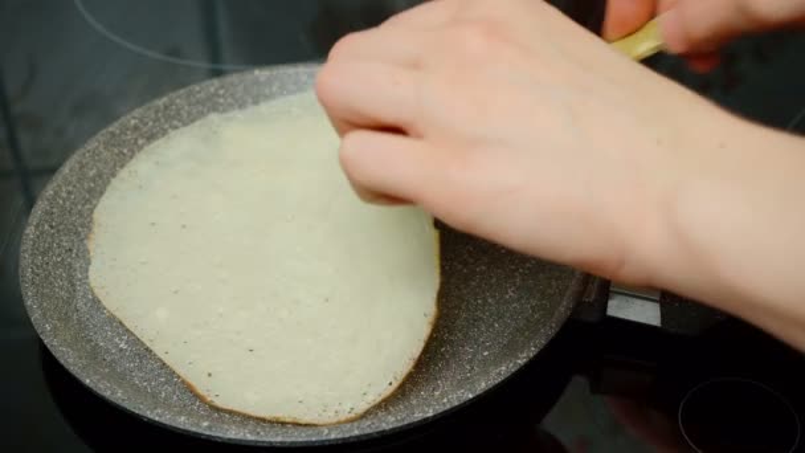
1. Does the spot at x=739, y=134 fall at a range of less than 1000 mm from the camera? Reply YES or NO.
YES.
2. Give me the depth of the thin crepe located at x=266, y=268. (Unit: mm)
560 mm.
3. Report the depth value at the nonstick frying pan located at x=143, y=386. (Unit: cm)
53 cm.
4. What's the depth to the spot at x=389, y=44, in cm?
49 cm.
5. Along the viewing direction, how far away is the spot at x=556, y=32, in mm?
495 mm.
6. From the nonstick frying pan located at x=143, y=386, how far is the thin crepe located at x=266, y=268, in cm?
7 cm.
